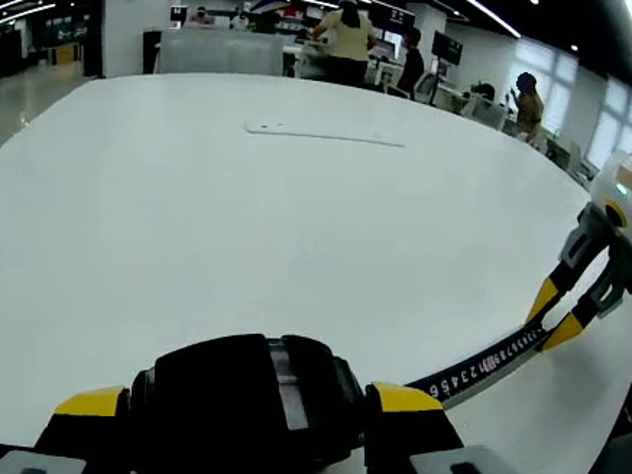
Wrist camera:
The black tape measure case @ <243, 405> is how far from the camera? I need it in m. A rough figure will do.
0.07 meters
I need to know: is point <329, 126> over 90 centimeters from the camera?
no
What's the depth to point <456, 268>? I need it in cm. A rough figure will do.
28 centimeters
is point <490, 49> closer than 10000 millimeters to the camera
yes
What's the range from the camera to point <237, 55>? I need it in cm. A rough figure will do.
99 centimeters
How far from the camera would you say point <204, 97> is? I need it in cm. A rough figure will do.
58 centimeters
